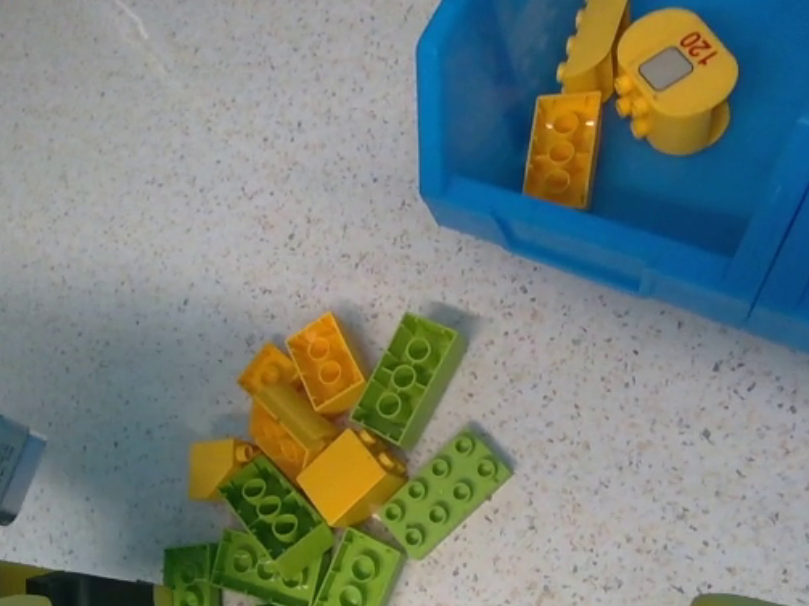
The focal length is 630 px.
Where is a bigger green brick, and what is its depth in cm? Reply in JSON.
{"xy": [280, 518], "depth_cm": 31.4}
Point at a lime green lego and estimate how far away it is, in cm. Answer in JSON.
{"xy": [455, 483], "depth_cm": 30.5}
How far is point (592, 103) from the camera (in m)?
0.311
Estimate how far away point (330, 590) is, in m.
0.319
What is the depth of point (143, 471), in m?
0.398
